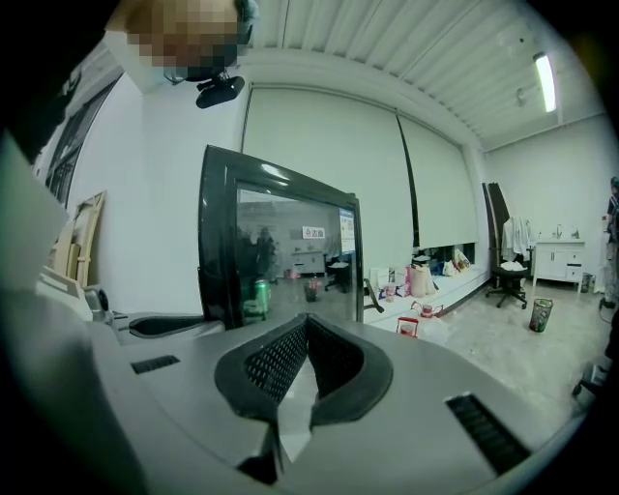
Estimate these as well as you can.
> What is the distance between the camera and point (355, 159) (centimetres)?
127.1 centimetres
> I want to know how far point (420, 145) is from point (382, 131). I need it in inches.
26.3 inches
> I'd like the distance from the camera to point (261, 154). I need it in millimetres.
1079 millimetres
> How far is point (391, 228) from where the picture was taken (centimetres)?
136.1 centimetres
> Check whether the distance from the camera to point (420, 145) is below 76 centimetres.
No
